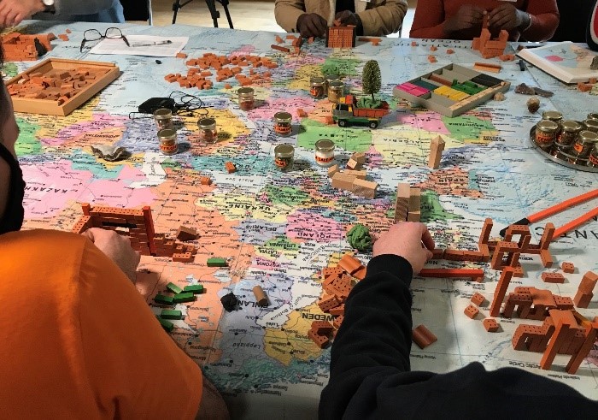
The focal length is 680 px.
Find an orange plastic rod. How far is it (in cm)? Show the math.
Location: (451, 273)
Opposite edges: (419, 273), (483, 273)
Span in pixels = 483 - 419 = 64 px
Real span ≈ 11.6 cm
Depth = focal length * real span / span in pixels = 680 * 11.6 / 64 = 123.2 cm
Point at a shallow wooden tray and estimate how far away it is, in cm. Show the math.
Location: (72, 101)
Opposite edges: (13, 103), (120, 69)
Span in pixels = sqrt((120 - 13)^2 + (103 - 69)^2) = 112 px
Real span ≈ 27.8 cm
Depth = focal length * real span / span in pixels = 680 * 27.8 / 112 = 168.8 cm
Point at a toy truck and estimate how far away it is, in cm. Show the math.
Location: (357, 114)
Opposite edges: (332, 111), (386, 114)
Span in pixels = sqrt((386 - 332)^2 + (114 - 111)^2) = 54 px
Real span ≈ 13.0 cm
Depth = focal length * real span / span in pixels = 680 * 13.0 / 54 = 163.7 cm
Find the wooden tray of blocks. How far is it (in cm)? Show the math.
Location: (59, 85)
Opposite edges: (11, 96), (120, 71)
Span in pixels = sqrt((120 - 11)^2 + (96 - 71)^2) = 112 px
Real span ≈ 28.7 cm
Depth = focal length * real span / span in pixels = 680 * 28.7 / 112 = 174.2 cm
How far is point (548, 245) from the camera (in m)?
1.273
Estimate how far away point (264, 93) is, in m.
1.769
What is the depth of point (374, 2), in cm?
219.2
